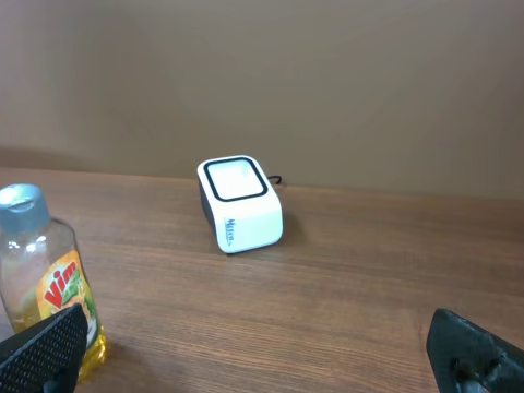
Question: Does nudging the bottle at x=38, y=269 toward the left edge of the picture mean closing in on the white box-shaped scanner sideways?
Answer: No

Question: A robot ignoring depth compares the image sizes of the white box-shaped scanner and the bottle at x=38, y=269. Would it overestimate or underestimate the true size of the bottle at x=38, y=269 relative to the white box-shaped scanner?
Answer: Overestimate

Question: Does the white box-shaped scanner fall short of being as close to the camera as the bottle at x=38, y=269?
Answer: Yes

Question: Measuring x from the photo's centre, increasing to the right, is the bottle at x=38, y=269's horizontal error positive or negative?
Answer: Negative

